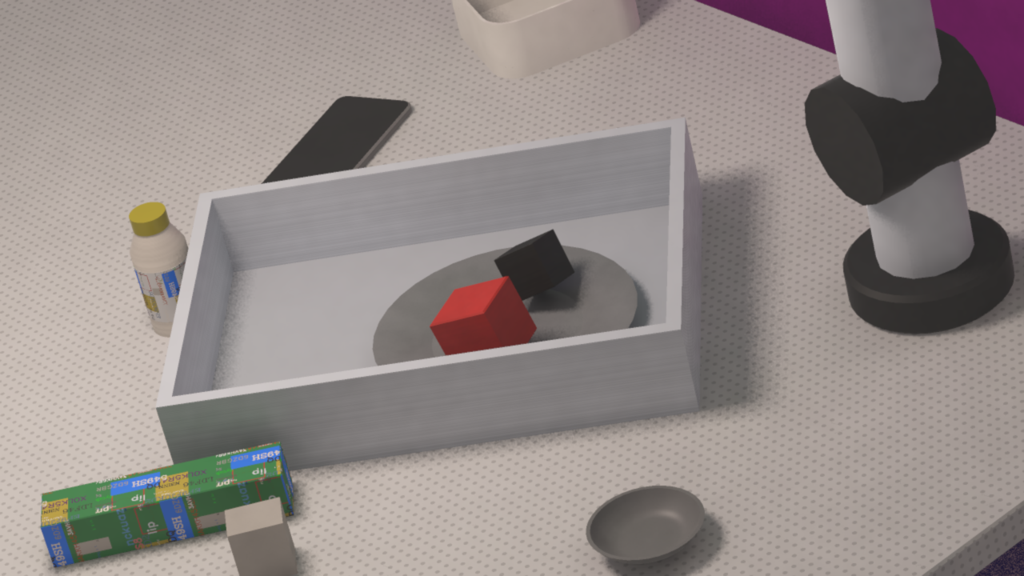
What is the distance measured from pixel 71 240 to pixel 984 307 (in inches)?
32.35

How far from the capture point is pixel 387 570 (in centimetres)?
291.9

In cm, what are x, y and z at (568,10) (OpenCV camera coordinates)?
(4.8, -23.8, 345.6)

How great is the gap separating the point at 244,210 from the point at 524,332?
307 mm

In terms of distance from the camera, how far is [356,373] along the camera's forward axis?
300.5cm

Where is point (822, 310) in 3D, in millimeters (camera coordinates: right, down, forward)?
(236, 17, 3080)

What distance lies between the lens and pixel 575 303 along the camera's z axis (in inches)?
123.88

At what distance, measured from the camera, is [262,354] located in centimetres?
318.9

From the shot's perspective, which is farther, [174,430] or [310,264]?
[310,264]

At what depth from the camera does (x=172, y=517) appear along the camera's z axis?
2.993 metres

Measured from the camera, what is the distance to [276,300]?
325.0 centimetres

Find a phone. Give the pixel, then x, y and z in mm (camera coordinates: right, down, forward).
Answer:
[343, 138], at (-143, -128, 3434)

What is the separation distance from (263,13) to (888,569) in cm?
109.3

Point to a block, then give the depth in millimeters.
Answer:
(261, 539), 2919 millimeters

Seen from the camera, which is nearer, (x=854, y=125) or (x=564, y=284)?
(x=854, y=125)

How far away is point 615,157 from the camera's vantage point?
322.2 centimetres

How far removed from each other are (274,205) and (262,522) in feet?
1.364

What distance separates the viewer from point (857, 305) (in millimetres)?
3048
